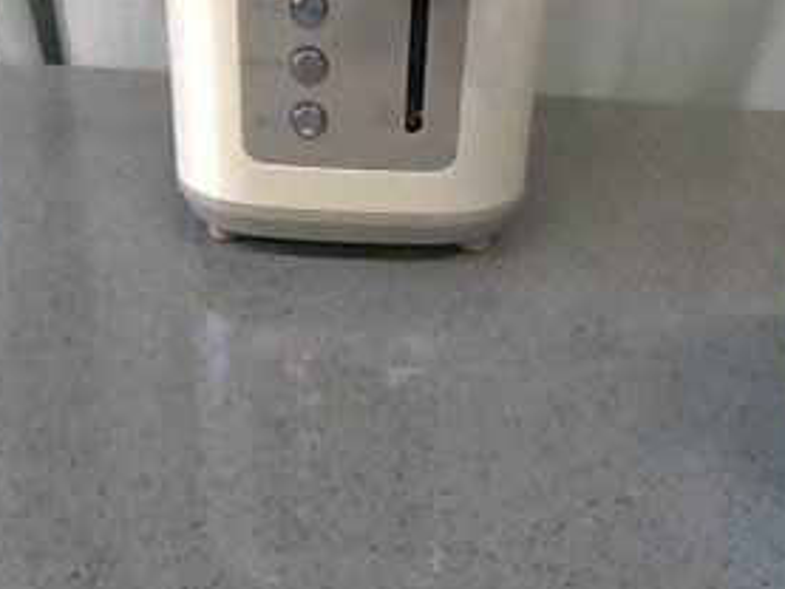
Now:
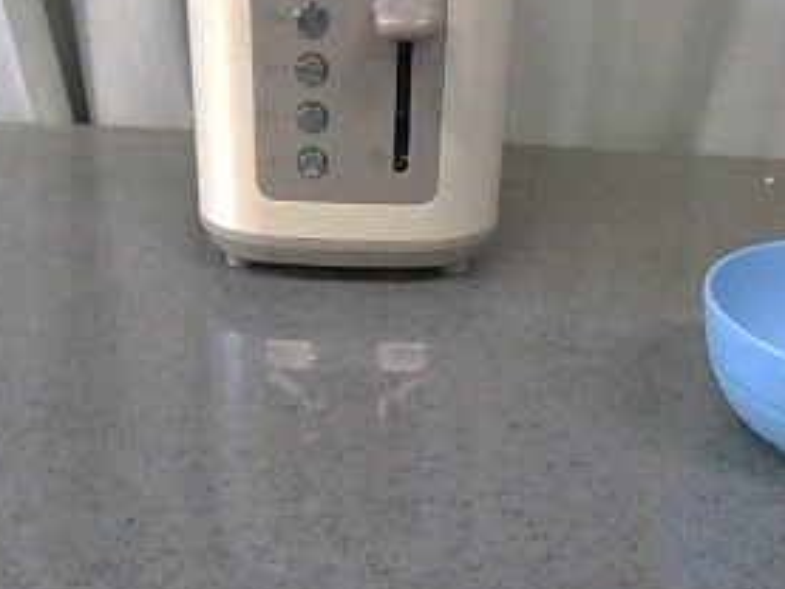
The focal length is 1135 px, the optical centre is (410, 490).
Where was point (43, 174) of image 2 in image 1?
[5, 122]
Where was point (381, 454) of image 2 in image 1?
[386, 485]
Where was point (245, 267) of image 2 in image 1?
[229, 241]
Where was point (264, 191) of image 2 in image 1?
[251, 152]
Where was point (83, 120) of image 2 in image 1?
[54, 59]
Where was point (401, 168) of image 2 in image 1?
[413, 127]
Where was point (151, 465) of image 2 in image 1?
[106, 498]
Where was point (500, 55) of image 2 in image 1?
out of view
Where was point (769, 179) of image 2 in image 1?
out of view
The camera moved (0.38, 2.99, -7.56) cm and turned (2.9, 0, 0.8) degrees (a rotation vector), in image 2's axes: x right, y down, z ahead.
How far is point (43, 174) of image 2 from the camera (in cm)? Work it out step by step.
In image 1: (5, 122)
Lens distortion: small
Without the rotation = (5, 122) rotated by (-2.9, 0, -0.8) degrees = (6, 190)
Disparity in x = 6 - 43 = -37 px
Pixels from centre = 6 - 410 = -404 px
Depth = (focal length × move right - pixels from centre × move ahead) / disparity = (1135 × 0.38 - (-404) × (-7.56)) / (-37) = (431.3 - 3054.24) / (-37) = -2622.94 / (-37) = 70.9 cm
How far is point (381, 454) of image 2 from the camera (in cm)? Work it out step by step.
In image 1: (386, 485)
Lens distortion: small
Without the rotation = (386, 485) rotated by (-2.9, 0, -0.8) degrees = (386, 543)
Disparity in y = 543 - 454 = 89 px
Pixels from centre = 543 - 490 = 53 px
Depth = (focal length × move down - pixels from centre × move ahead) / disparity = (1135 × 2.99 - 53 × (-7.56)) / 89 = (3393.65 - (-400.68)) / 89 = 3794.33 / 89 = 42.6 cm
